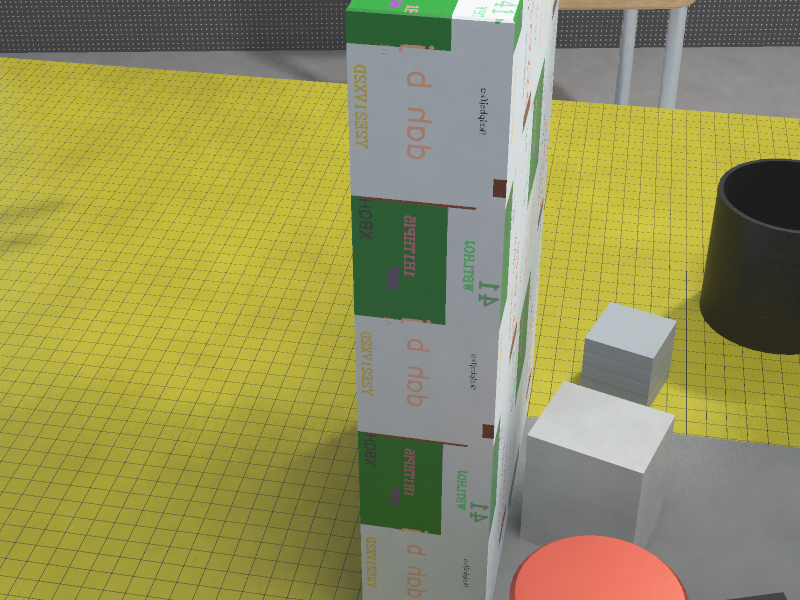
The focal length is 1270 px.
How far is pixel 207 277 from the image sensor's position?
85.1cm

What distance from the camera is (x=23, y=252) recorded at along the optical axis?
877 mm

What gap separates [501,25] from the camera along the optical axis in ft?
1.361

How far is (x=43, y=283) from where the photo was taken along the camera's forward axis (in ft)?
2.775

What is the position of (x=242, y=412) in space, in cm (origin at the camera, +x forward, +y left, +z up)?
(73.6, 9.1, -6.5)

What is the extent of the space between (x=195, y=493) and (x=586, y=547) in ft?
0.826

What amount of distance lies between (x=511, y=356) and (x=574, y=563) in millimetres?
101

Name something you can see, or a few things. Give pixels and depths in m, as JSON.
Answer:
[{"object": "cube", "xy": [628, 354], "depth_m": 0.716}]

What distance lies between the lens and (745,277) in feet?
2.498

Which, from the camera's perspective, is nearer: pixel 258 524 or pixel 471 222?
pixel 471 222

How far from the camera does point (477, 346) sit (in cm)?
49.0

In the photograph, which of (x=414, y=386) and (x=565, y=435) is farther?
(x=565, y=435)

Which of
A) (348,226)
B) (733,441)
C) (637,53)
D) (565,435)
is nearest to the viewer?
(565,435)

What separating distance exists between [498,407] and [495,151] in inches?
4.92

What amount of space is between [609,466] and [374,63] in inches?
9.86

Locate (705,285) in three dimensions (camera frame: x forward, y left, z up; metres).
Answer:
(0.803, -0.193, 0.009)

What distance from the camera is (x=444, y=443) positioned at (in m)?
0.522

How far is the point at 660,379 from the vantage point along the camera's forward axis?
74.3 cm
